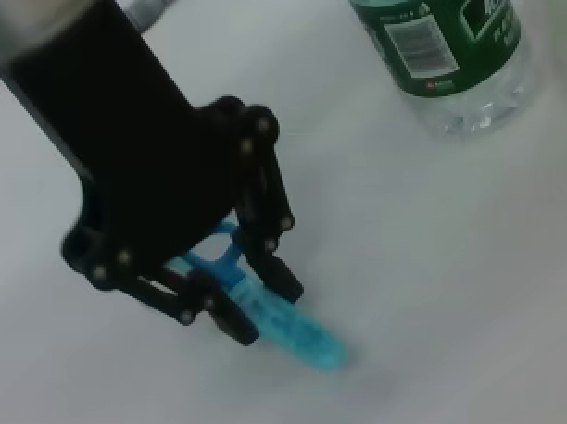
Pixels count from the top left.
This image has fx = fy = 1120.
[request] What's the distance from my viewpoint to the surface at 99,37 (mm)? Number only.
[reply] 339
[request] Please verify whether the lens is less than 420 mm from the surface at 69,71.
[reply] Yep.
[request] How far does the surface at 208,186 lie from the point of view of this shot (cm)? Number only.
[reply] 37.8
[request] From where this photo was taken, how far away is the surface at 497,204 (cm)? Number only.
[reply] 45.7
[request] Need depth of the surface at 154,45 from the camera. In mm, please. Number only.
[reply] 661
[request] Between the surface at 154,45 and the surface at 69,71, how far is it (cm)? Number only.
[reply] 32.8
